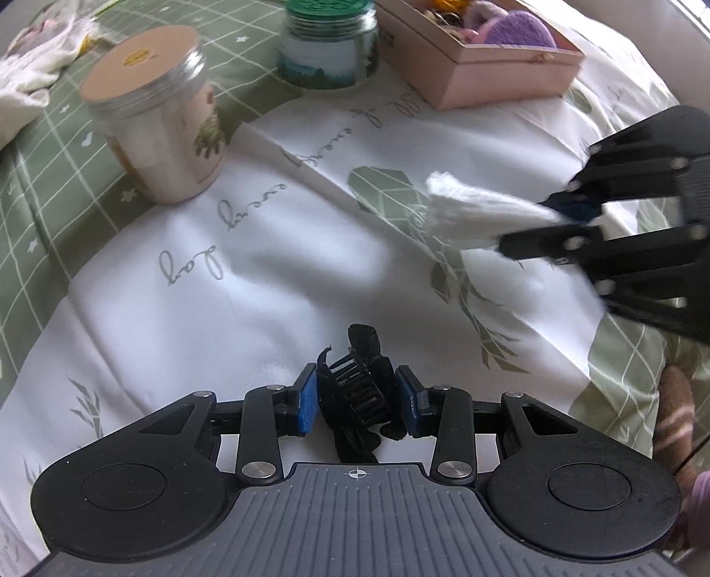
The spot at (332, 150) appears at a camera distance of 21.6 centimeters.
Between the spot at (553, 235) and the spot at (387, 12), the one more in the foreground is the spot at (553, 235).
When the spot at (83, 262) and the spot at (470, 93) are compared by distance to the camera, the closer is the spot at (83, 262).
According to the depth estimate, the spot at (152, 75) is 11.0 centimeters from the camera.
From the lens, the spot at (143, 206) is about 19.0 centimeters away.
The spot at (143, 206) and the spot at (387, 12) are 25.4 centimeters apart.
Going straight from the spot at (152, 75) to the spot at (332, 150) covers 13.3 centimeters.
